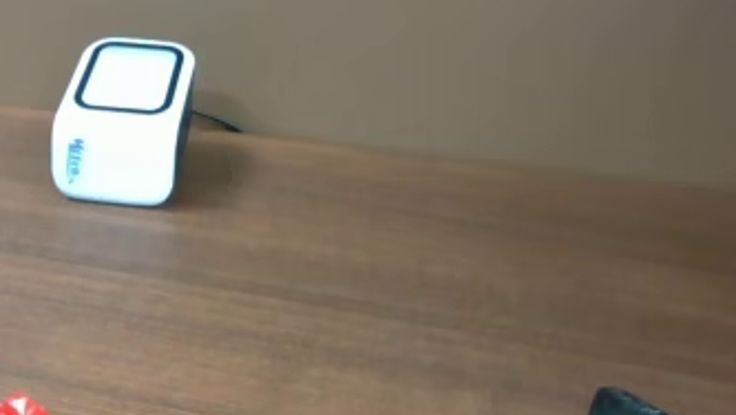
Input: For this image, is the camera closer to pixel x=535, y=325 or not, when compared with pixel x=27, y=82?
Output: yes
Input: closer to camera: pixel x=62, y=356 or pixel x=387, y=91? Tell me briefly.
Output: Between pixel x=62, y=356 and pixel x=387, y=91, the one closer to the camera is pixel x=62, y=356.
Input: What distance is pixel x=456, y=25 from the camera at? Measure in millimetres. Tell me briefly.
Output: In this image, the depth of pixel x=456, y=25 is roughly 595 mm.
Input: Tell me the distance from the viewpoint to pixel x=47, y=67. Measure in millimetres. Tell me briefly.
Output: The depth of pixel x=47, y=67 is 610 mm.
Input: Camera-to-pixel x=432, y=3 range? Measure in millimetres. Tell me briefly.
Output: Pixel x=432, y=3 has a depth from the camera of 585 mm.
